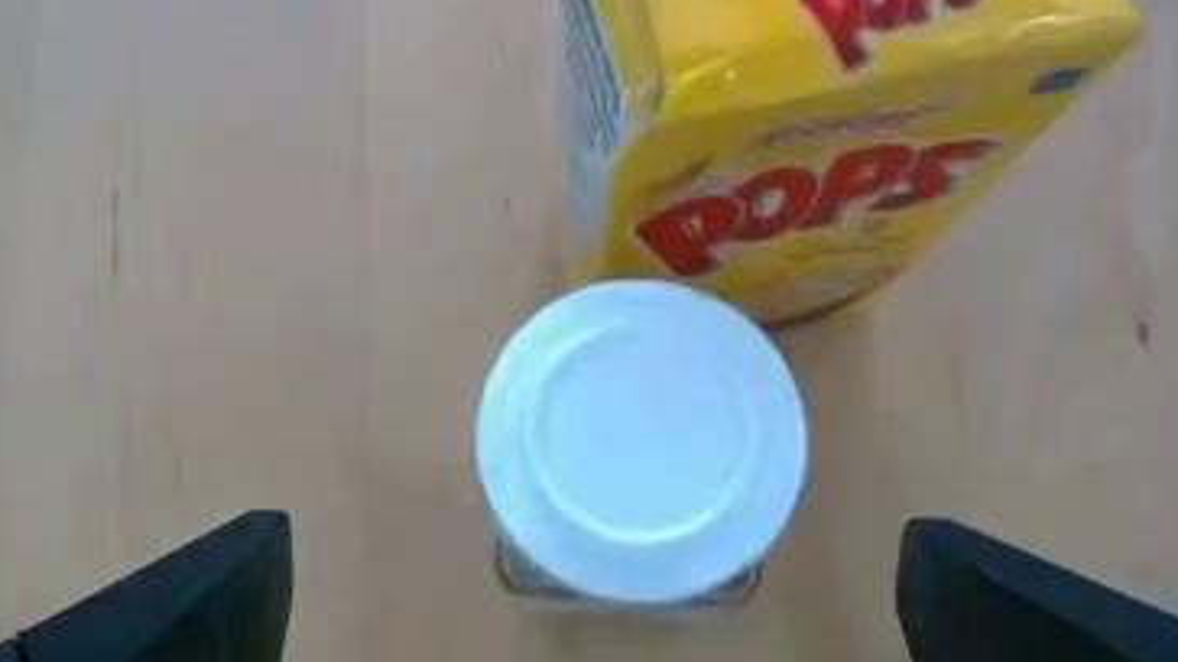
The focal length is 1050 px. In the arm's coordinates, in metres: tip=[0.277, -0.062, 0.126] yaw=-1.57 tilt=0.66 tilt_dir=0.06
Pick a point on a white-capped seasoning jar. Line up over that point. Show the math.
White-capped seasoning jar: at (644, 436)
Going straight down, the gripper lands at: (582, 591)
Offset right in the image: about 0.009 m
Offset up in the image: about 0.020 m
Image right, in the arm's axes = (cos(yaw), sin(yaw)) = (cos(-1.57), sin(-1.57)) = (0.001, -1.000)
Image up, in the arm's axes = (-sin(yaw), cos(yaw)) = (1.000, 0.001)
Move = offset right * image right + offset up * image up = 0.009 * (0.001, -1.000) + 0.020 * (1.000, 0.001) = (0.020, -0.009) m
Goal = tip + move = (0.277, -0.062) + (0.020, -0.009) = (0.297, -0.071) m
Distance to move = sqrt(0.020^2 + (-0.009)^2) = 0.022 m
Already lined up (within 0.02 m)? 0.022 >= 0.02, so no
